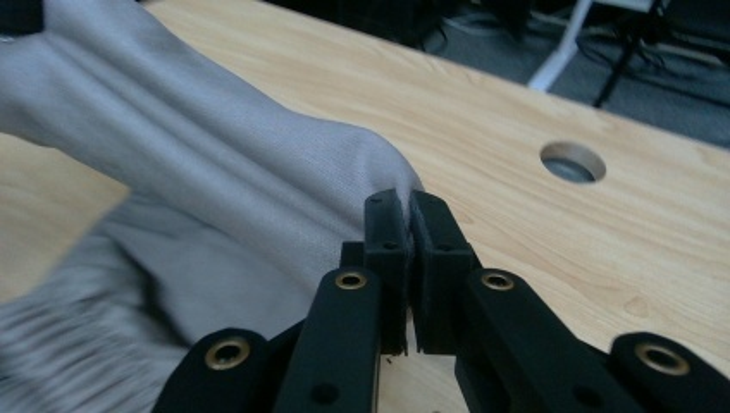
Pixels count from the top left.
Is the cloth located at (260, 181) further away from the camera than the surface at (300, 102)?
No.
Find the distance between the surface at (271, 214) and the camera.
About 101 mm.
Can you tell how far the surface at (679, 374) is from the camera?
About 50 mm.
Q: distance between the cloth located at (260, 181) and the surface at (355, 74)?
About 305 mm.
